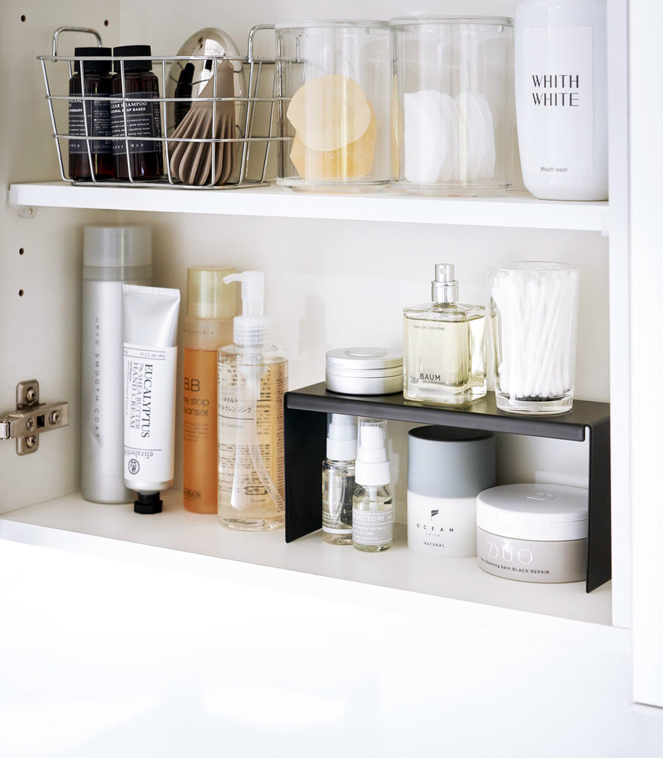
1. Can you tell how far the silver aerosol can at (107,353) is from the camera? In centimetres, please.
117.1
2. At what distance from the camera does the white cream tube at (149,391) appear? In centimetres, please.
114.7
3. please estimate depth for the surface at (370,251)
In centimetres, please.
112.6
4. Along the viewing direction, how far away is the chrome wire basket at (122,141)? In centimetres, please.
110.1
